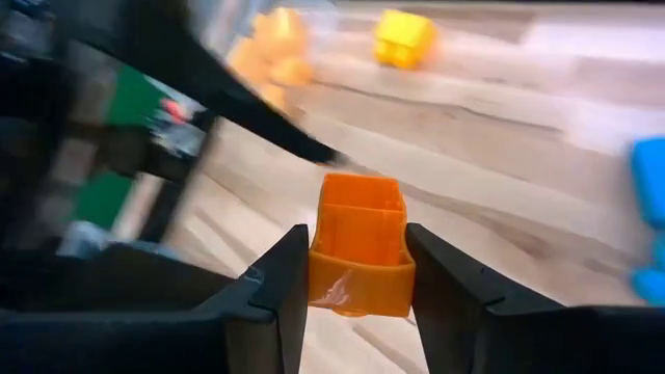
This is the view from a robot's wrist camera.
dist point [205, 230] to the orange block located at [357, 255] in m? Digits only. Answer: 0.526
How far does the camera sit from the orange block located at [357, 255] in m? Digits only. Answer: 0.098
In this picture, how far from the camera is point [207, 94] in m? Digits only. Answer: 0.100
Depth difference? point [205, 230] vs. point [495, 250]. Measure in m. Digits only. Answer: 0.254
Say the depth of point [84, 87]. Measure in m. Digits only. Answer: 0.102
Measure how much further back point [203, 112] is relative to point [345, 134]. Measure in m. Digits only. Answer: 0.183
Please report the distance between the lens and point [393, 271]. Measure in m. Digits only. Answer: 0.092
